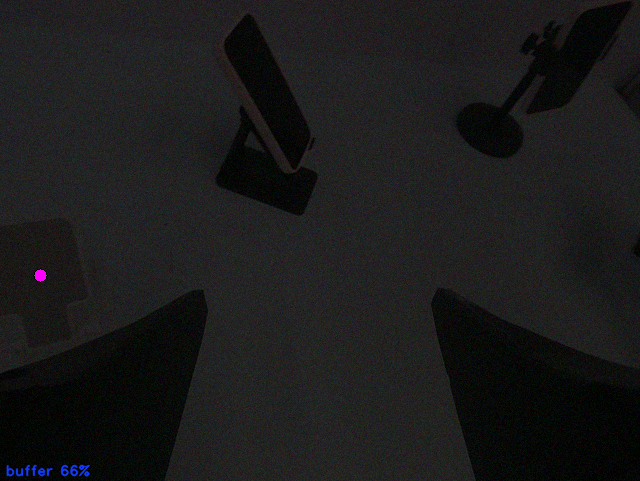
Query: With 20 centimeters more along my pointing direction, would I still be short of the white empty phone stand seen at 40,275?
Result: no
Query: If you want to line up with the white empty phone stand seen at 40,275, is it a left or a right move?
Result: left
